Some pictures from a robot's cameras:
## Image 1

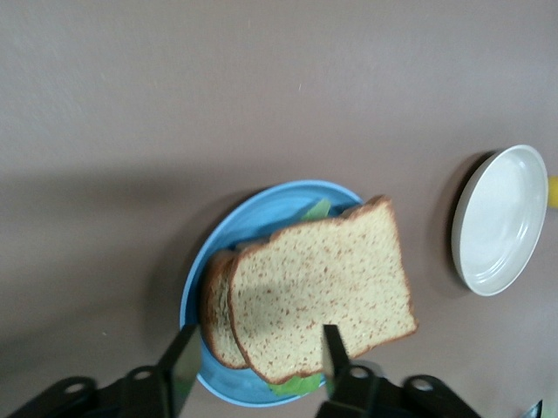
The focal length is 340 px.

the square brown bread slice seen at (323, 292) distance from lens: 253 mm
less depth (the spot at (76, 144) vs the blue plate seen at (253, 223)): The spot at (76, 144)
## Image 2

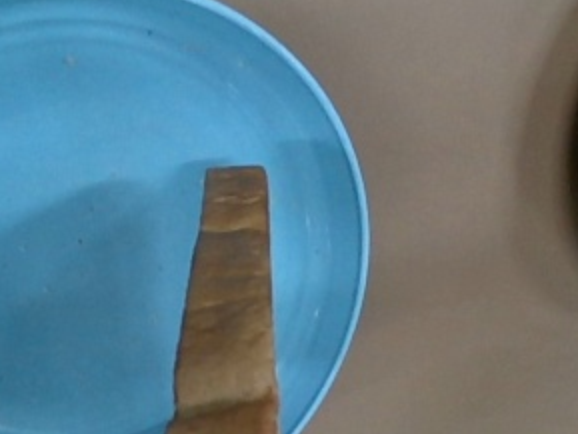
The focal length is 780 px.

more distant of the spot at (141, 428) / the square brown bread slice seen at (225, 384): The spot at (141, 428)
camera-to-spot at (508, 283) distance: 369 mm
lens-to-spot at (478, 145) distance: 333 mm
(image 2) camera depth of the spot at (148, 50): 242 mm
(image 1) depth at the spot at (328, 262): 252 mm
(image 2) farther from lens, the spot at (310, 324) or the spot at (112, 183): The spot at (310, 324)
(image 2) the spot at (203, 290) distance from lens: 161 mm
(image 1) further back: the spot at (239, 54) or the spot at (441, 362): The spot at (441, 362)
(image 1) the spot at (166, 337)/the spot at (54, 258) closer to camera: The spot at (54, 258)
